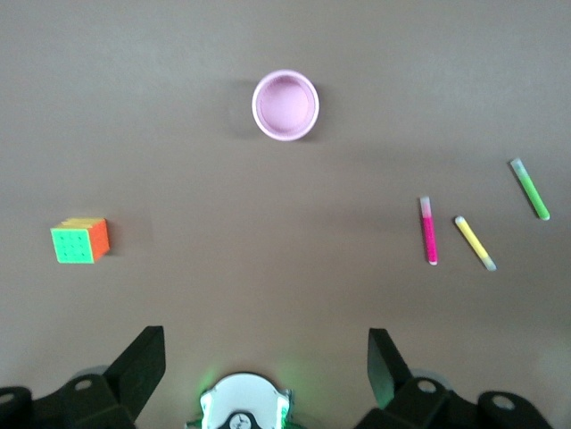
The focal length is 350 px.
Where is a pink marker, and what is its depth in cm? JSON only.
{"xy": [429, 231], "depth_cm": 62.5}
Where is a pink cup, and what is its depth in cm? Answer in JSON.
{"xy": [284, 106], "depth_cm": 55.3}
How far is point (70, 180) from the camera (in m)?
0.592
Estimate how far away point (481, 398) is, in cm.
10.0
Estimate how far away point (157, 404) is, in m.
0.754
